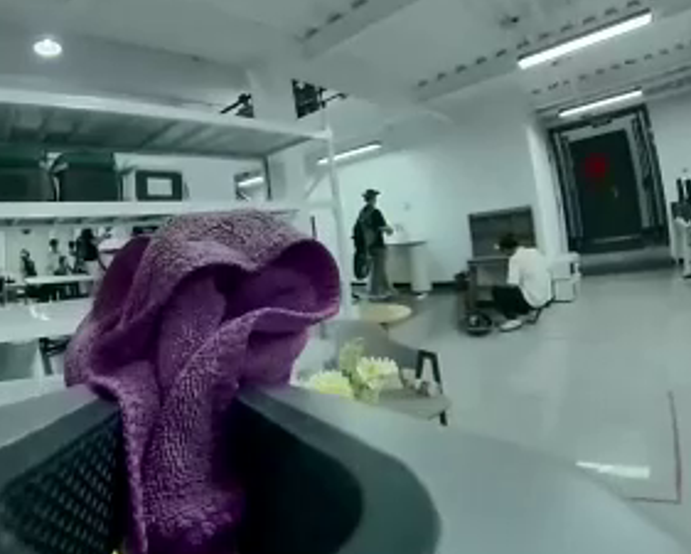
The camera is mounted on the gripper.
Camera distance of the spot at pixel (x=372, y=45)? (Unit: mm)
3153 millimetres.

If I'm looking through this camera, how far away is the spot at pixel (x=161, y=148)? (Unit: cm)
185.9 centimetres.

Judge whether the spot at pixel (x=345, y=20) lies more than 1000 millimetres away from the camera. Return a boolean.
True

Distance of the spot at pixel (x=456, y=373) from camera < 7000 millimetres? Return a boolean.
True

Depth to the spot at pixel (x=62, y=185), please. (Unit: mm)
1097 millimetres.

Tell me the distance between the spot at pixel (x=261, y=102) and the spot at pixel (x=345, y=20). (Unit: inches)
36.6 inches.

